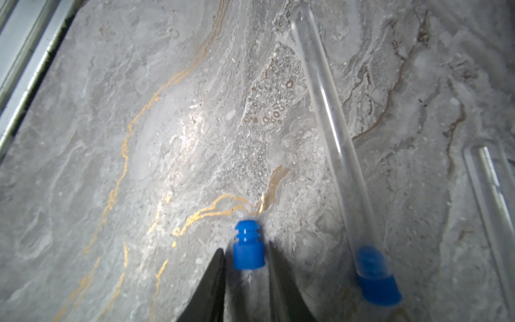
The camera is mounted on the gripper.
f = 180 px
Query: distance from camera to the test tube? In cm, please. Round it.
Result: 11
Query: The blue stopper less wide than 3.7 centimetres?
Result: yes
